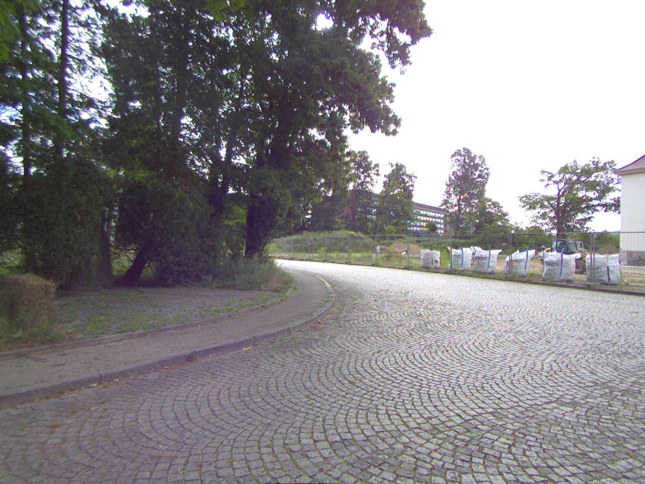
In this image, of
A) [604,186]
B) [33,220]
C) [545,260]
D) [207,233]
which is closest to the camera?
[33,220]

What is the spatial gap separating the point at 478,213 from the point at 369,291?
74.2 metres

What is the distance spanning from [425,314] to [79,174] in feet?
28.2

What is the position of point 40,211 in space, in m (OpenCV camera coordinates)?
(-6.29, -0.64, 8.59)

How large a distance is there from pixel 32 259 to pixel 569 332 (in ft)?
35.7

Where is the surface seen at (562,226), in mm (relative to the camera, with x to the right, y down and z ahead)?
(45803, -2851, 77737)

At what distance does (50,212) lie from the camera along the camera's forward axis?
8.71 m

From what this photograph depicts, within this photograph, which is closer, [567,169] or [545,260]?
[545,260]

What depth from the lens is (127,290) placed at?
10259 mm

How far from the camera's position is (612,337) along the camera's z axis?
668 cm

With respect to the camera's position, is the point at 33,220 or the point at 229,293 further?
the point at 229,293

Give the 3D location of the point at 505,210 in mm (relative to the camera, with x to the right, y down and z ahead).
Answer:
(36375, -6012, 80614)

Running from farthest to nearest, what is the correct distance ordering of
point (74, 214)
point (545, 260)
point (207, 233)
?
point (545, 260) → point (207, 233) → point (74, 214)

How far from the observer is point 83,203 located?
392 inches

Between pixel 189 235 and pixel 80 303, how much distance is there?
4.22m

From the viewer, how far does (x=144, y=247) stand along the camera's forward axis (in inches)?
459

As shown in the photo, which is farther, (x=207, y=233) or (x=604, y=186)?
(x=604, y=186)

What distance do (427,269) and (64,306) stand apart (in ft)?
58.2

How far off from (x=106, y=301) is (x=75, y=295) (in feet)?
5.24

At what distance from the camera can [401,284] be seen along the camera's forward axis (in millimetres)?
14429

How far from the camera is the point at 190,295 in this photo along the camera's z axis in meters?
9.83

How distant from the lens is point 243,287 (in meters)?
11.9

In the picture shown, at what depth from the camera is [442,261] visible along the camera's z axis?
24903mm
